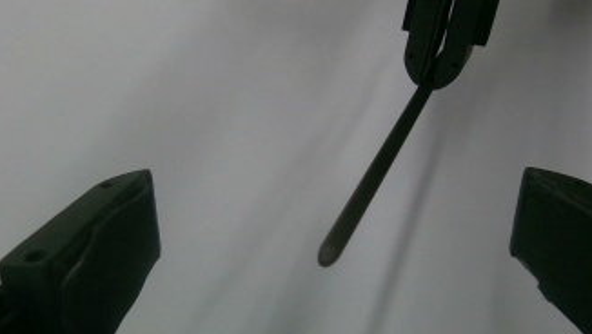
the surface at column 449, row 89 depth estimate = 245 mm
camera-to-surface at column 64, row 62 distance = 262 mm
the surface at column 195, row 291 observed depth = 181 mm
sensor-to-surface at column 231, row 109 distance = 238 mm
the surface at column 220, row 309 vs the surface at column 305, row 129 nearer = the surface at column 220, row 309
the surface at column 231, row 109 / the surface at column 195, row 291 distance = 108 mm
